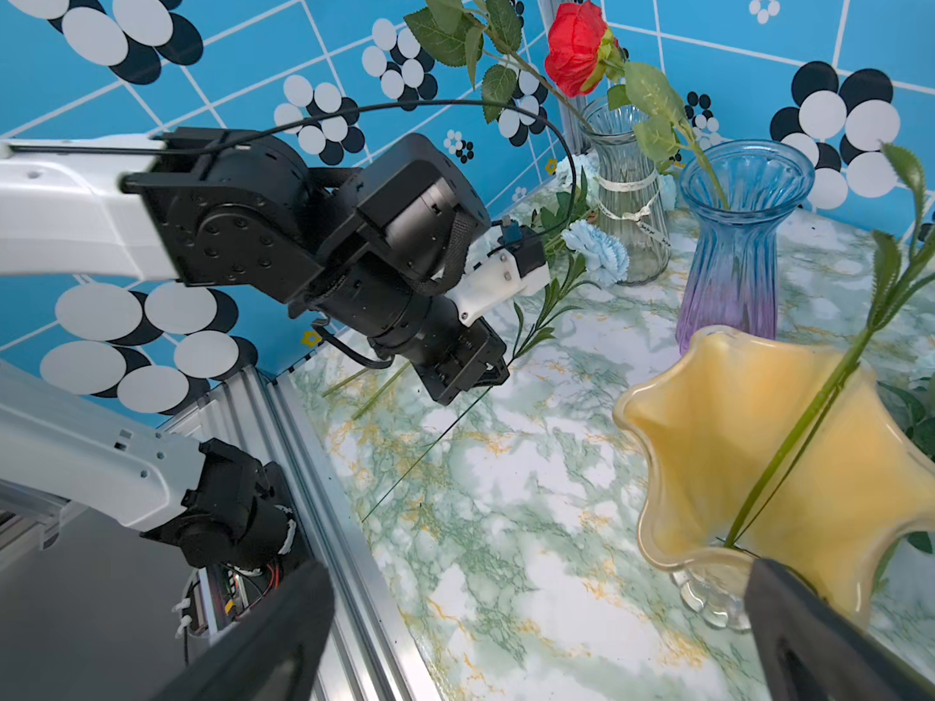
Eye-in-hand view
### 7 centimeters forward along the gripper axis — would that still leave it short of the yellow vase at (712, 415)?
Yes

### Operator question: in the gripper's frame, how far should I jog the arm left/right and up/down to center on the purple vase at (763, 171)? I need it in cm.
Right by 19.7 centimeters, up by 4.2 centimeters

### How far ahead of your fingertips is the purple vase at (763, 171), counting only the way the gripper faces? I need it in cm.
Around 32.9 centimeters

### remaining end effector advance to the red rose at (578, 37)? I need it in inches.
Around 16.3 inches

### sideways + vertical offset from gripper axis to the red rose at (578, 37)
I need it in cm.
Right by 4.3 centimeters, up by 14.3 centimeters

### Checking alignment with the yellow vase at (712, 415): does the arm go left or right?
Right

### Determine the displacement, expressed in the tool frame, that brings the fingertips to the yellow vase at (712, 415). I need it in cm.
Right by 11.4 centimeters, down by 7.5 centimeters, forward by 16.3 centimeters

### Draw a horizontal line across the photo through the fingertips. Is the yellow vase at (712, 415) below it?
No

